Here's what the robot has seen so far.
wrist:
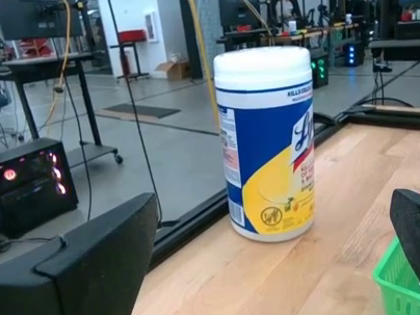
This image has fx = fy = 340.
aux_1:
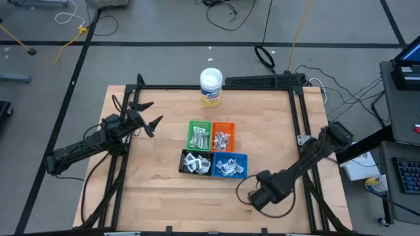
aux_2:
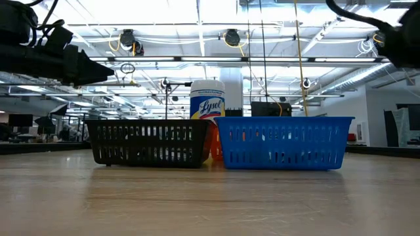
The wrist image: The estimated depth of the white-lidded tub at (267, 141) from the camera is 0.33 meters.
